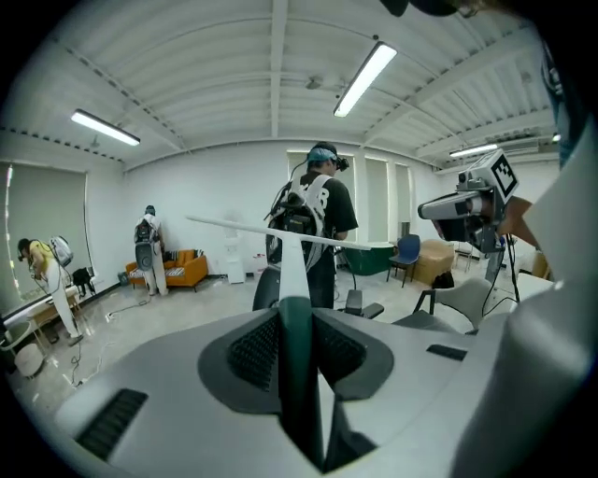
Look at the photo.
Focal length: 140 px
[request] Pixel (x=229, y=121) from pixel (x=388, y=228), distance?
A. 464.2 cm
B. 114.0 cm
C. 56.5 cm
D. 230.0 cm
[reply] A.
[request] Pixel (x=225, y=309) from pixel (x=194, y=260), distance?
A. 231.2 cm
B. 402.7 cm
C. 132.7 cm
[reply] C.
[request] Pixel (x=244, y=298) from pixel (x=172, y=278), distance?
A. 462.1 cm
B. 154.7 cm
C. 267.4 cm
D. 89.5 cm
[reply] B.
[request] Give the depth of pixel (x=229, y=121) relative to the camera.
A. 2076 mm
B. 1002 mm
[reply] A.
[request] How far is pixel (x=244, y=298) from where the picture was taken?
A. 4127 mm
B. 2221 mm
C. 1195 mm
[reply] B.
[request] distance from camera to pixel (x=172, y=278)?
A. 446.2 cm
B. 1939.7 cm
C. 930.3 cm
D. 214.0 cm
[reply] D.
